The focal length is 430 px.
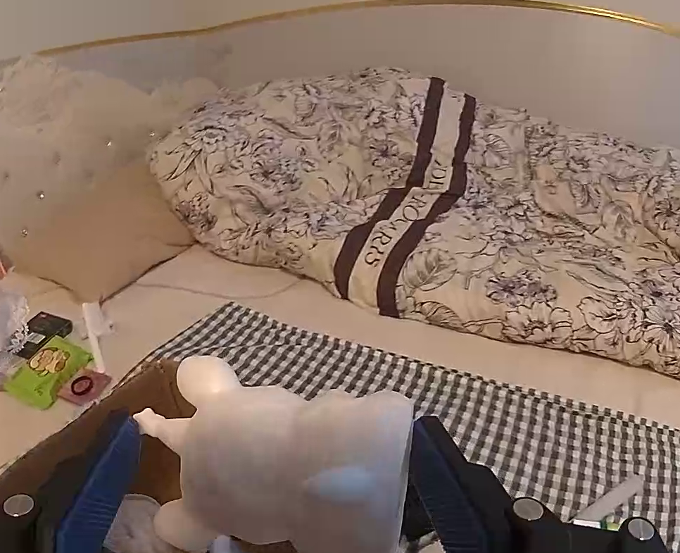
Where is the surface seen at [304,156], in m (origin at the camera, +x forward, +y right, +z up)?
(0.967, -0.076, 0.273)

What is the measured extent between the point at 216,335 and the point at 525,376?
462mm

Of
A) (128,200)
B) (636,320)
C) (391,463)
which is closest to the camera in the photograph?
(391,463)

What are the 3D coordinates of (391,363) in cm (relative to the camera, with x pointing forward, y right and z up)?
(59.1, 7.2, -11.9)

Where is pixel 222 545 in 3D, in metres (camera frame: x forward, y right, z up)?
(0.226, -0.068, -0.168)

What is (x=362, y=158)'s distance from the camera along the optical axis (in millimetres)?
945

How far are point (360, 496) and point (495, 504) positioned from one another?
2.8cm

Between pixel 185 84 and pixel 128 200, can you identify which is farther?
pixel 185 84

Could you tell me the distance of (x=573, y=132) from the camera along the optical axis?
0.899 metres

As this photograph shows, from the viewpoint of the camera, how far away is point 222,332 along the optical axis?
0.653 meters

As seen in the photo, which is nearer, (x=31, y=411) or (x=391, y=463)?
(x=391, y=463)

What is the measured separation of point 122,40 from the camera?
125.4cm

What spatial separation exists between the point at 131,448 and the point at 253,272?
77.8 cm

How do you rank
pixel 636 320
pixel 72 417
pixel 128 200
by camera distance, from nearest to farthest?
1. pixel 72 417
2. pixel 636 320
3. pixel 128 200

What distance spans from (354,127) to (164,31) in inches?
41.08

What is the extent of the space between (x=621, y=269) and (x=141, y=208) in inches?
39.69

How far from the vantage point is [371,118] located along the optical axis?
3.091 ft

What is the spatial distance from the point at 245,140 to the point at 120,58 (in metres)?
0.792

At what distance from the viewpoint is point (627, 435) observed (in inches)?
16.88

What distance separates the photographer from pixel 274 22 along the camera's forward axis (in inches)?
56.12

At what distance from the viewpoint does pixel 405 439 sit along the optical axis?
0.091 meters

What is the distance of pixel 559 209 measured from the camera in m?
0.800

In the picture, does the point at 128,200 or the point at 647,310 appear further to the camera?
the point at 128,200
